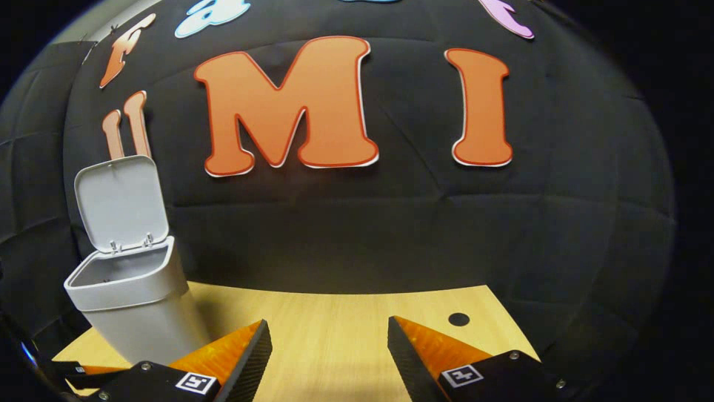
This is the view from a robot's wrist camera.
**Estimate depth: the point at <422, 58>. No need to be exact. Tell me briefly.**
It's about 15in away.

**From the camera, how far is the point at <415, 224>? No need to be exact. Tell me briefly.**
21in from the camera.

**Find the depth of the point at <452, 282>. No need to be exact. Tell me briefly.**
23in.

